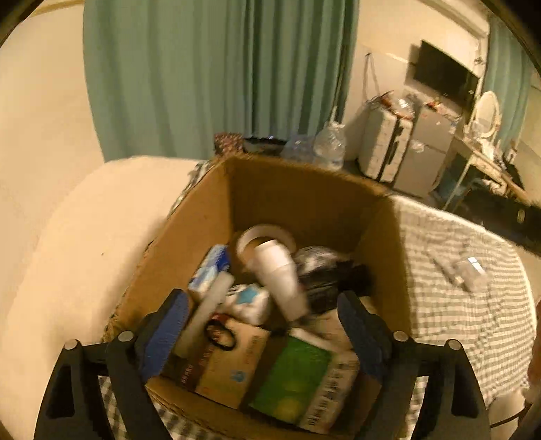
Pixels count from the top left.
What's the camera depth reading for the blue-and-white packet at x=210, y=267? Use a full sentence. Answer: The blue-and-white packet at x=210, y=267 appears at a camera distance of 24.5 cm.
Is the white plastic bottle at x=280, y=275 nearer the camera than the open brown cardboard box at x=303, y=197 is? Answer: Yes.
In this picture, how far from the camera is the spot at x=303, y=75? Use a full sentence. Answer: Along the camera's viewing axis, the spot at x=303, y=75 is 155.3 cm out.
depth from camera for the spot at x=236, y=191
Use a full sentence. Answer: From where the picture was taken, the spot at x=236, y=191 is about 29.0 cm away.
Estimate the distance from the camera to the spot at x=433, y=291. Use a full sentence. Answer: Seen from the camera, the spot at x=433, y=291 lies at a depth of 29.2 cm.
